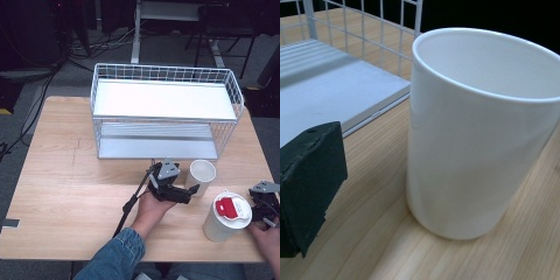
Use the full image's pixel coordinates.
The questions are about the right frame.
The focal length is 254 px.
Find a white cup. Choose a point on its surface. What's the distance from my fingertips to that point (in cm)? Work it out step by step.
Where the fingertips would meet: at (460, 144), depth: about 11.2 cm
White cup: at (482, 134), depth: about 9.8 cm
Forward = object depth - fingertip depth = 9.8 - 11.2 = -1.4 cm
Right of the fingertips: about 0.7 cm
Down from the fingertips: about -0.4 cm
Total distance = sqrt(forward^2 + right^2 + down^2) = sqrt((-1.4)^2 + 0.7^2 + (-0.4)^2) = 1.6 cm
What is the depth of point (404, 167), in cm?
19.2
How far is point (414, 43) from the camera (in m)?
0.110
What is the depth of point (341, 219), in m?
0.151
